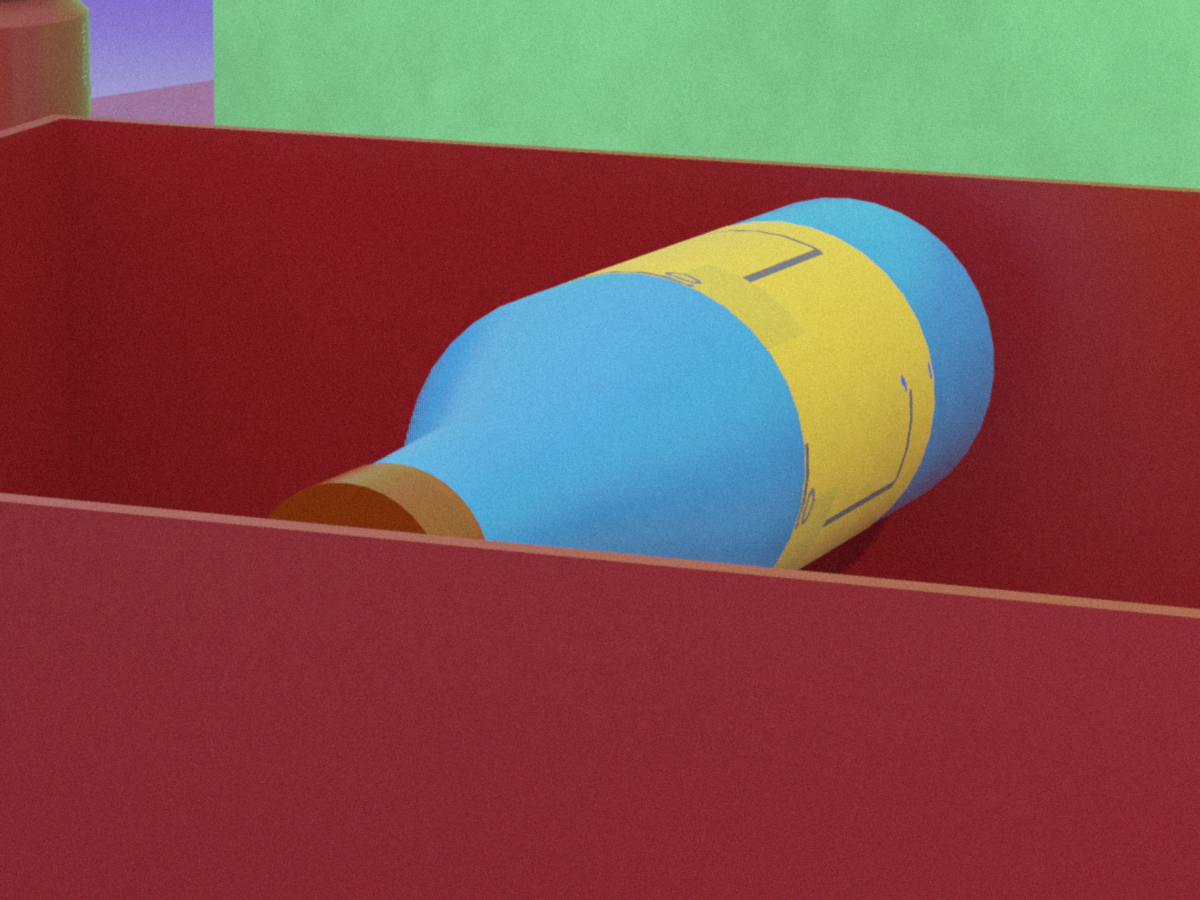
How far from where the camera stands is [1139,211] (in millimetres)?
823

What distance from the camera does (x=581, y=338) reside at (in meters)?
0.68

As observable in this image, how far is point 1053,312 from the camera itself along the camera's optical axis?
0.83 m

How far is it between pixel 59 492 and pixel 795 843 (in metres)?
0.39

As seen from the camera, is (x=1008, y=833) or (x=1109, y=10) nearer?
(x=1008, y=833)

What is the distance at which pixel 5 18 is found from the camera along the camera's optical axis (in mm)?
966

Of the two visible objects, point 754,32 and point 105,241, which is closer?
point 105,241

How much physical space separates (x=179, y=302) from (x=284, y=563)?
0.34m

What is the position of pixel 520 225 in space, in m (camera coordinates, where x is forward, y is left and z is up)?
(0.867, 0.016, 0.044)

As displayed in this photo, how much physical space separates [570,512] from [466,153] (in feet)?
0.75

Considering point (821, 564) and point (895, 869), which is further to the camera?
point (821, 564)

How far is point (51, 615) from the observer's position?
58.0 centimetres

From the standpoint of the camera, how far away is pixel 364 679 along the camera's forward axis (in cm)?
56.6

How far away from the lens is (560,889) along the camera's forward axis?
22.14 inches

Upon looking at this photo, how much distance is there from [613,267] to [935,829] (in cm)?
20.4

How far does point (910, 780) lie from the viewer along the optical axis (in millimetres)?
543

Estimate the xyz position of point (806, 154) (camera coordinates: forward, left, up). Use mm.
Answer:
(1366, -64, 91)

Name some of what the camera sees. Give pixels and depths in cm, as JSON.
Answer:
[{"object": "bottle", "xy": [697, 399], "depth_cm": 68.0}]
